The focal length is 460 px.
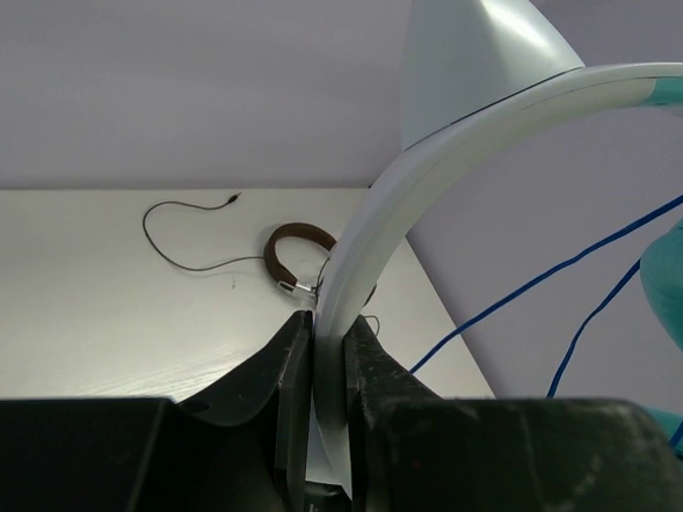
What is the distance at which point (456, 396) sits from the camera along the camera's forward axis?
840 mm

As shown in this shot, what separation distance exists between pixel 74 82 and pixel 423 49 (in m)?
0.54

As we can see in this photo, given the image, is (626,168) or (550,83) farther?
(626,168)

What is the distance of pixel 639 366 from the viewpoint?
72.1 centimetres

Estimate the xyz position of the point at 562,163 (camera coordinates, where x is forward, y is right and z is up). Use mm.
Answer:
(778, 381, 158)

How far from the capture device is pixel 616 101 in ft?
0.36

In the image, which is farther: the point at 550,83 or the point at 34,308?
the point at 34,308

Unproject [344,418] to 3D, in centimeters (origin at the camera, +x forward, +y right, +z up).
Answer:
(12.1, 0.1, -4.4)

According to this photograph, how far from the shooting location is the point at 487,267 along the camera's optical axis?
90.7cm

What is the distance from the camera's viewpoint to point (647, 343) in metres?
0.71

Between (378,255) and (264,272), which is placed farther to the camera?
(264,272)

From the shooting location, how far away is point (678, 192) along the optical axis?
65.7 centimetres

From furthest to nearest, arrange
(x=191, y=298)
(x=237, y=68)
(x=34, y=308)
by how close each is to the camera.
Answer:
(x=191, y=298), (x=237, y=68), (x=34, y=308)

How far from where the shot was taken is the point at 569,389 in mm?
808

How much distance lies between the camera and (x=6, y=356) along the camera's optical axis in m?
0.50

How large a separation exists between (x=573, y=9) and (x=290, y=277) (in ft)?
2.06

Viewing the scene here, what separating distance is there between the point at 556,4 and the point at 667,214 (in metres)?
0.39

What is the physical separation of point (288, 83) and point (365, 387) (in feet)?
2.16

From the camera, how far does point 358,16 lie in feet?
2.05

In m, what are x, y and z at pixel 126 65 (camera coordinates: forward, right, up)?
(0.533, -0.249, 0.221)

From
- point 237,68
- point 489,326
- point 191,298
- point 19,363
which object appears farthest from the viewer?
point 489,326

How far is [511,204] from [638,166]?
216mm

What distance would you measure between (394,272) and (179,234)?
437mm
